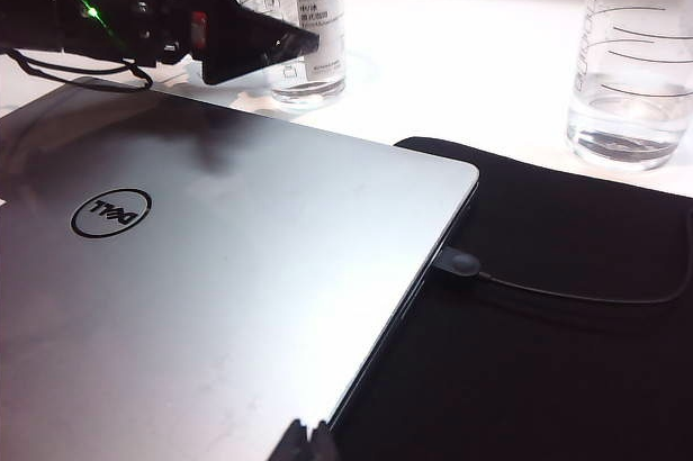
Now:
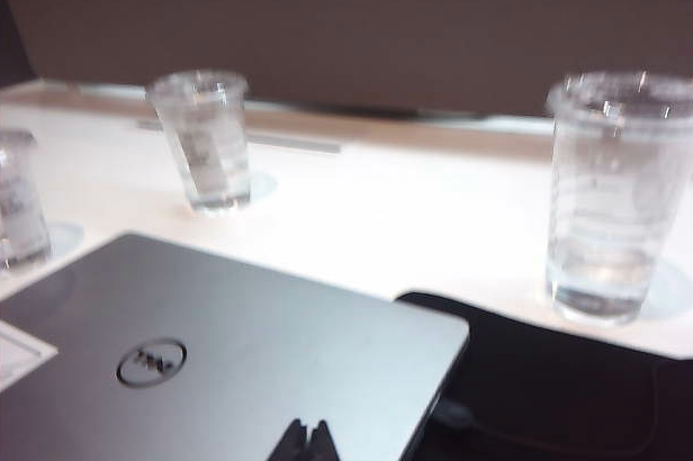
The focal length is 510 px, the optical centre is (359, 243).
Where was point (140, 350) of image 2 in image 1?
[98, 199]
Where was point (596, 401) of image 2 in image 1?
[620, 249]
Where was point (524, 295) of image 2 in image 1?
[540, 142]
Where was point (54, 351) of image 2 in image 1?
[1, 201]
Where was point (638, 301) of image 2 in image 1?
[672, 144]
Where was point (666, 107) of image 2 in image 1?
out of view
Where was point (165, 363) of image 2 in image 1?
[127, 213]
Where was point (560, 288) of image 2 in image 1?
[584, 131]
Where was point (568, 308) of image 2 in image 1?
[591, 153]
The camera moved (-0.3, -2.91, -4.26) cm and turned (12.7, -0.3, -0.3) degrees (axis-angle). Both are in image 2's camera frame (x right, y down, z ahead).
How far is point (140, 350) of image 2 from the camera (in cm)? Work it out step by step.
In image 1: (98, 199)
Lens distortion: small
Without the rotation = (98, 199) rotated by (-12.7, 0.3, 0.3) degrees = (100, 311)
Disparity in x = 100 − 140 = -40 px
Pixels from centre = 100 − 359 = -259 px
Depth = (focal length × move right − pixels from centre × move ahead) / disparity = (510 × (-0.3) − (-259) × (-4.26)) / (-40) = (-153 − 1103.34) / (-40) = -1256.34 / (-40) = 31.4 cm
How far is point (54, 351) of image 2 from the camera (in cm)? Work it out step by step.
In image 1: (1, 201)
Lens distortion: small
Without the rotation = (1, 201) rotated by (-12.7, 0.3, 0.3) degrees = (3, 313)
Disparity in x = 3 − 54 = -51 px
Pixels from centre = 3 − 359 = -356 px
Depth = (focal length × move right − pixels from centre × move ahead) / disparity = (510 × (-0.3) − (-356) × (-4.26)) / (-51) = (-153 − 1516.56) / (-51) = -1669.56 / (-51) = 32.7 cm
